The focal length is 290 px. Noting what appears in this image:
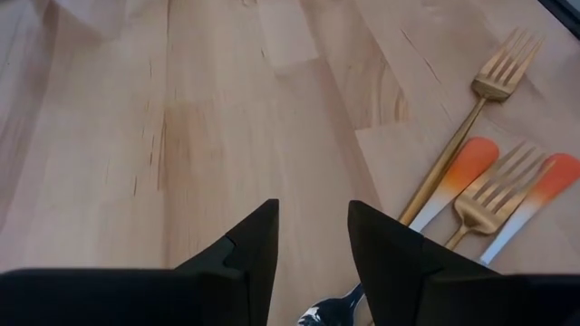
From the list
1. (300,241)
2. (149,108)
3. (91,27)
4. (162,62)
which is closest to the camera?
(300,241)

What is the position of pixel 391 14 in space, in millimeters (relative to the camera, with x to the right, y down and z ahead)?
(92, -139, 267)

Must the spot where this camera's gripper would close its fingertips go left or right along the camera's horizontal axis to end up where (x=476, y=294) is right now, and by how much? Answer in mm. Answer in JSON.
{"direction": "right", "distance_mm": 19}

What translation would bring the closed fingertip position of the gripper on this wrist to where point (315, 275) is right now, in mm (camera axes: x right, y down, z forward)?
(3, 44, 58)

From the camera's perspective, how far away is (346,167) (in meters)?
0.198

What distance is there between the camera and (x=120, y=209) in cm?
19.8

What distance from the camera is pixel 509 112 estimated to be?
0.207 meters

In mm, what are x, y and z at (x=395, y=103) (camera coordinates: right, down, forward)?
(78, -47, 220)

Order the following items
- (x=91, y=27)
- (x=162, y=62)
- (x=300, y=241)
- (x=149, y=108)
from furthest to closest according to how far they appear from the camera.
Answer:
(x=91, y=27)
(x=162, y=62)
(x=149, y=108)
(x=300, y=241)

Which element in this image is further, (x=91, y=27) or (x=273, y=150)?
(x=91, y=27)

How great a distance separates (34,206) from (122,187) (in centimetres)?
6.3

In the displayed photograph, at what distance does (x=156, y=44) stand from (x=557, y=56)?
342mm

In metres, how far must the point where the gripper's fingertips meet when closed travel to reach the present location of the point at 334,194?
0.082

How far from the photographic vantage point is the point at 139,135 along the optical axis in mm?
227

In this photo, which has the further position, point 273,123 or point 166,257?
point 273,123

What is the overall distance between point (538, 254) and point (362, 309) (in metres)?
0.104

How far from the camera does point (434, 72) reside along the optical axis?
23.0 cm

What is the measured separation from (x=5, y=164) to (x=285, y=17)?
0.262 meters

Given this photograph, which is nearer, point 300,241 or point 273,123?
point 300,241

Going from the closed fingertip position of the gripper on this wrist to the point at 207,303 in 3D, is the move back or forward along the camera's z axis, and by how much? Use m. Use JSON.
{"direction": "back", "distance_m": 0.073}

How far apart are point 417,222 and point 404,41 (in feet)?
0.529

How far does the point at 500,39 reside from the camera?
0.792 ft

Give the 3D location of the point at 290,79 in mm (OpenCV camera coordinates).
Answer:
(-1, -71, 241)

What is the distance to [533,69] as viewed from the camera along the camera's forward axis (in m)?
0.224

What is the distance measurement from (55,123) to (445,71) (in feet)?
1.049

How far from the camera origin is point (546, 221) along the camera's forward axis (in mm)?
170

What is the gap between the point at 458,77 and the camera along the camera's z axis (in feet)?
0.742
